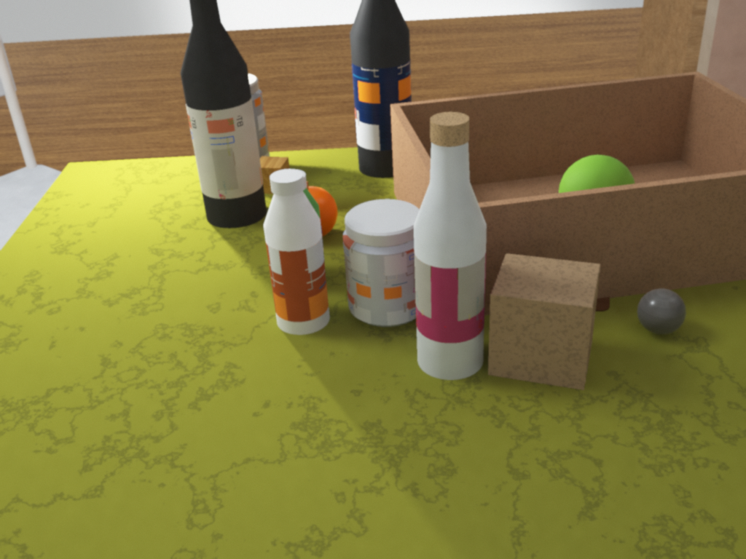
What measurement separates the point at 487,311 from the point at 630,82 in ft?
1.35

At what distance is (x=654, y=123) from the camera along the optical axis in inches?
41.04

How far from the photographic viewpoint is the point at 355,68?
102.6 centimetres

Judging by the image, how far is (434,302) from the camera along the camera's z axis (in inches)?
26.46

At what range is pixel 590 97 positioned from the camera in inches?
39.73

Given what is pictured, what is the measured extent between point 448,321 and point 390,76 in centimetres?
44.8

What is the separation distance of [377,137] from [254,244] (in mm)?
235

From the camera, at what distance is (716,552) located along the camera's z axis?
0.54 metres

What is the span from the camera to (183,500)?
60.5 cm

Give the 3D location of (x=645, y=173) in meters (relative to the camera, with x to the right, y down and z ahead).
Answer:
(0.356, -0.138, 1.047)

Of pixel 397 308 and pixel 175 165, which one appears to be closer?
pixel 397 308

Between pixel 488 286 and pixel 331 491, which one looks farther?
pixel 488 286

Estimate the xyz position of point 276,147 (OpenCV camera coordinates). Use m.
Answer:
(-0.425, -0.582, 3.527)

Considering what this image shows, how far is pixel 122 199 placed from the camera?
107.2 centimetres

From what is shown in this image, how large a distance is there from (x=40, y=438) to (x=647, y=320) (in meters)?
0.54

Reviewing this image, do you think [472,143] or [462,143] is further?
[472,143]

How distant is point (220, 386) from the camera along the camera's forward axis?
0.72m
